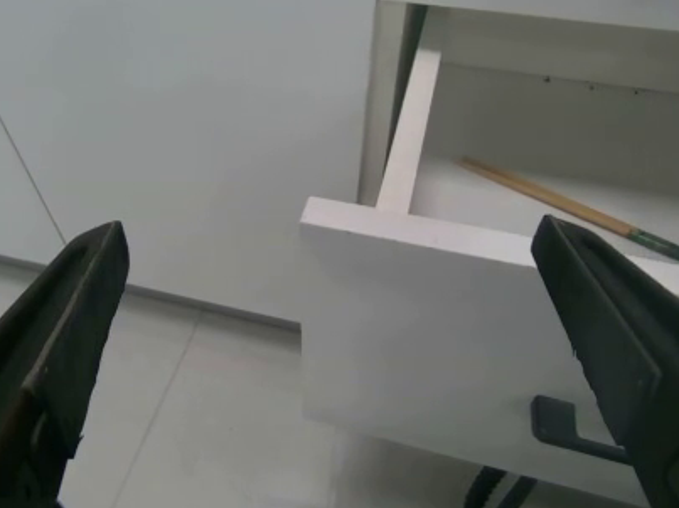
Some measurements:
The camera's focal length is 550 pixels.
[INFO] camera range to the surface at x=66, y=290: 3.7 inches
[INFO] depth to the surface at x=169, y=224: 21.9 inches
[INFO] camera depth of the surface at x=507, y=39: 22.4 inches
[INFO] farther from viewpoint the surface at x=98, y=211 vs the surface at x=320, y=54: The surface at x=98, y=211
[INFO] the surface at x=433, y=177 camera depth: 19.4 inches
